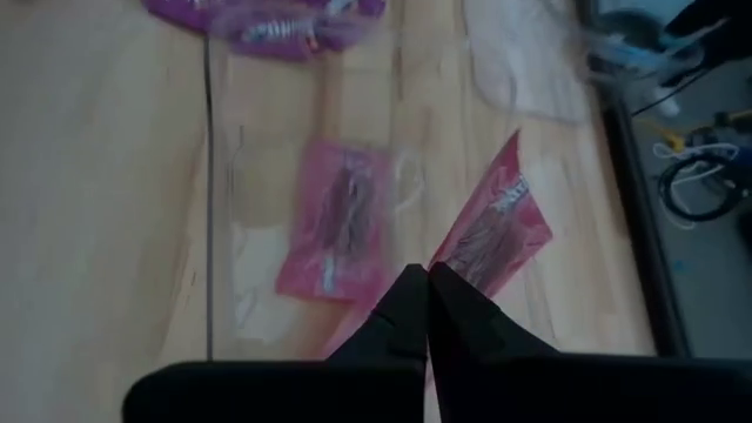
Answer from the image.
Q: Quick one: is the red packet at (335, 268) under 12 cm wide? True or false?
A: True.
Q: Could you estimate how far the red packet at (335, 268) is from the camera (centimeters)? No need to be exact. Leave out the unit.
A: 26
